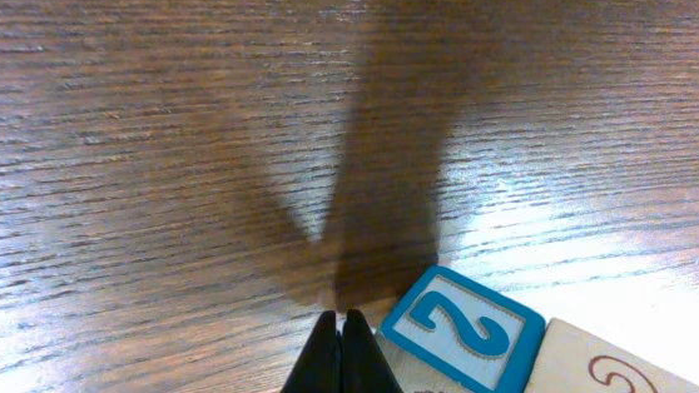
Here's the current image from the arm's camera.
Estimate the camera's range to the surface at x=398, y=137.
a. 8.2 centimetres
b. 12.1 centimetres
a.

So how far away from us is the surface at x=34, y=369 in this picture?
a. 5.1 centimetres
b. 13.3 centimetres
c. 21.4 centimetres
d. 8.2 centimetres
d.

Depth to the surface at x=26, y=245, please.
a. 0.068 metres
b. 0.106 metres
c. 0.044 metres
a.

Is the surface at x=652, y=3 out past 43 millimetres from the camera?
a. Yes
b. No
a.

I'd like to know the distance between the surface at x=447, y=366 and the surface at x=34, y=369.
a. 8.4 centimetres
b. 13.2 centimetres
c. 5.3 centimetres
a.

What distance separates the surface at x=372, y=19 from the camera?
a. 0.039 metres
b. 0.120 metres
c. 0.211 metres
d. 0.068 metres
d.

